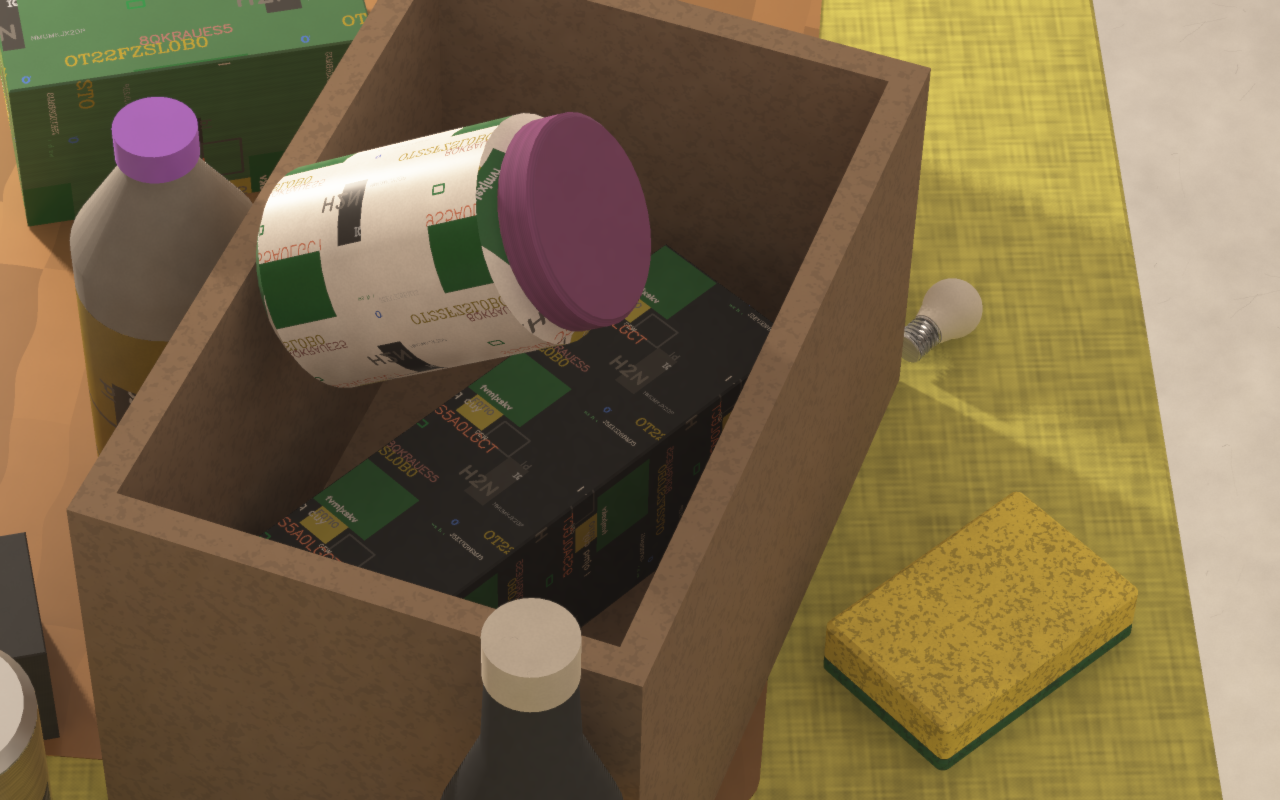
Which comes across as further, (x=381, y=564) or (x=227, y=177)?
(x=227, y=177)

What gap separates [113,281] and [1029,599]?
35.3 centimetres

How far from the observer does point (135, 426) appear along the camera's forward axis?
51.31 inches

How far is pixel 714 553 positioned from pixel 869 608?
0.17m

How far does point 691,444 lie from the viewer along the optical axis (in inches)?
56.83

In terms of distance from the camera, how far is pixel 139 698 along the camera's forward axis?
4.414 ft

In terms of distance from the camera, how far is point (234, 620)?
1.29 metres

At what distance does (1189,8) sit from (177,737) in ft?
4.92

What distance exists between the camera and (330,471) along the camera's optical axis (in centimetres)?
150.7

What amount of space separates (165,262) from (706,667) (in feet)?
0.80

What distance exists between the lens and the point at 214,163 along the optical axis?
1593mm

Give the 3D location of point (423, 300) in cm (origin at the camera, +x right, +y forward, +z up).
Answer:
(-7.2, 131.1, 3.3)

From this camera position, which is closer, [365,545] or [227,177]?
[365,545]

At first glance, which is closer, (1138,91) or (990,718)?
(990,718)

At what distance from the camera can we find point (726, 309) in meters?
1.47

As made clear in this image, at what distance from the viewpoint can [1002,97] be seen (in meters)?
1.66

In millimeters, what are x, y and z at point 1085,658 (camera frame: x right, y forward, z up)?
(165, 1454, -96)
